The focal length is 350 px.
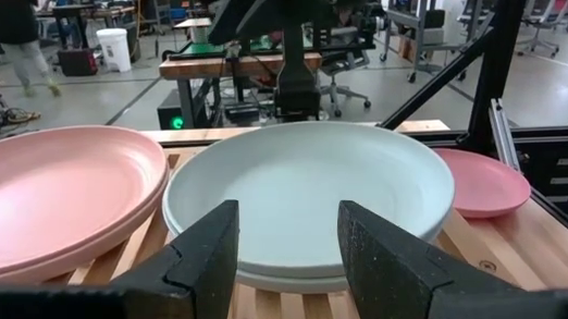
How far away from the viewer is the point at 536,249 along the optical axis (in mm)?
476

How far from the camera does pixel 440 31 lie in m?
3.84

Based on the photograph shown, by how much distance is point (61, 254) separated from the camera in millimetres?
192

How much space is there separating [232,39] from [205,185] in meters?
0.15

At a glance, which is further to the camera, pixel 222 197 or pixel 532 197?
pixel 532 197

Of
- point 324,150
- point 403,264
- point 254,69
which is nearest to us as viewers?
point 403,264

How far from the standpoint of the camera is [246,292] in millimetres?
205

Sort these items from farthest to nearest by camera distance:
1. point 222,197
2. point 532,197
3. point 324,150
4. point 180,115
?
point 180,115 → point 532,197 → point 324,150 → point 222,197

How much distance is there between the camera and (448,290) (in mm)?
59

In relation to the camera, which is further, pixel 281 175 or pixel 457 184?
pixel 457 184

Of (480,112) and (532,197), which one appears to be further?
(480,112)

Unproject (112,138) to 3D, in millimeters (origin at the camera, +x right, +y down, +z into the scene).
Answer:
(-165, -20, 328)

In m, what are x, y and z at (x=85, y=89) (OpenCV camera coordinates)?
(-2.292, -0.803, 3.892)

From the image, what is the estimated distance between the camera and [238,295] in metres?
0.20

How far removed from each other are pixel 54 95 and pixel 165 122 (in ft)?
8.21

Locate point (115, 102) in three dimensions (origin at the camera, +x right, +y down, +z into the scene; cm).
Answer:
(-168.0, -56.4, 339.7)

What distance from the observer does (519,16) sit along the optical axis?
607mm

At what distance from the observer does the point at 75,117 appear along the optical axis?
3099mm

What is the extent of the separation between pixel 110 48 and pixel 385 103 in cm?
353.6

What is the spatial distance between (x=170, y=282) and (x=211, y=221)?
0.093 feet

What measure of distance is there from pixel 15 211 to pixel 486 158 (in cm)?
67.0

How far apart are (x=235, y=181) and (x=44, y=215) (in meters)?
0.15

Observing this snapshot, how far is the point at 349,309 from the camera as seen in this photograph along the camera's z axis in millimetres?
194
